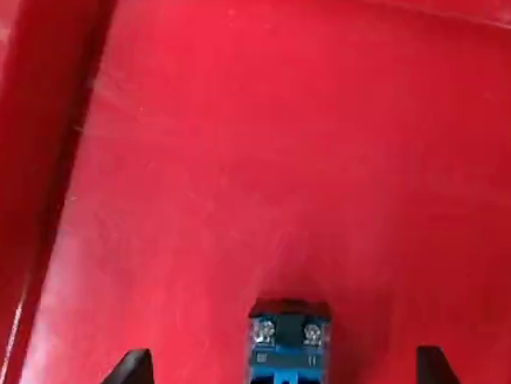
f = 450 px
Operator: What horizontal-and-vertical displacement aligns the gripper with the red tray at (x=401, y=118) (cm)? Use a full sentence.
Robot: The lateral and vertical move bringing the gripper in line with the red tray is 4.6 centimetres right and 8.2 centimetres up.
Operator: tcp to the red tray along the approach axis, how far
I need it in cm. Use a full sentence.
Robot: The forward offset of the red tray from the gripper's fingertips along the approach axis is 4.9 centimetres.
